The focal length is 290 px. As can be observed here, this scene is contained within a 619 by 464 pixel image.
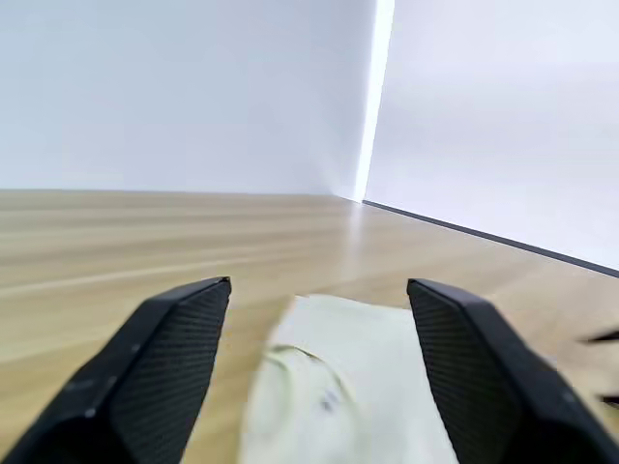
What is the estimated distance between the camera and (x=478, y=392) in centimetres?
6.1

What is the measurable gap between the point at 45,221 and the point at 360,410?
51.1 centimetres

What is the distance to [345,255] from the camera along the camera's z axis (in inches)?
18.84

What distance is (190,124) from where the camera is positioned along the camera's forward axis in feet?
2.28

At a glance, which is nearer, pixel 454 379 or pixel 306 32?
pixel 454 379

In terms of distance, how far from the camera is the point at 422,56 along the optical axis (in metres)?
0.87

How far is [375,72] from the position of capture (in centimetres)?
94.8

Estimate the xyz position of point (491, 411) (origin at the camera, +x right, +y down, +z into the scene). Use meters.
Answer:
(0.034, 0.031, 0.056)

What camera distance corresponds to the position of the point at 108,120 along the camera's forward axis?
605 millimetres

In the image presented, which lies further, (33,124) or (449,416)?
(33,124)

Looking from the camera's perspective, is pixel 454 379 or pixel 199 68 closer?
pixel 454 379

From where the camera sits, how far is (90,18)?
528 mm

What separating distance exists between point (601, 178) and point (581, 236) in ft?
0.45

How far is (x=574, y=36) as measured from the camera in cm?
64.9

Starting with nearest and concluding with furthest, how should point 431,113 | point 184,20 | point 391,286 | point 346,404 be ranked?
point 346,404 < point 391,286 < point 184,20 < point 431,113

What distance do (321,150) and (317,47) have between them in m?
0.27

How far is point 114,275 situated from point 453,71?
94.6 cm

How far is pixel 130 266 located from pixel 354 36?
88.2cm

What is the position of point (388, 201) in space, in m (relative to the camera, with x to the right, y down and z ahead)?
(0.260, -0.170, 1.051)

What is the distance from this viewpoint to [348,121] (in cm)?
95.2

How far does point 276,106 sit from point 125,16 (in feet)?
1.18

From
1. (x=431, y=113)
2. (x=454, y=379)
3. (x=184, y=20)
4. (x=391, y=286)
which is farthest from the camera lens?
(x=431, y=113)

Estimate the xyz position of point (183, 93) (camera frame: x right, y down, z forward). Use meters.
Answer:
(-0.300, -0.352, 0.664)
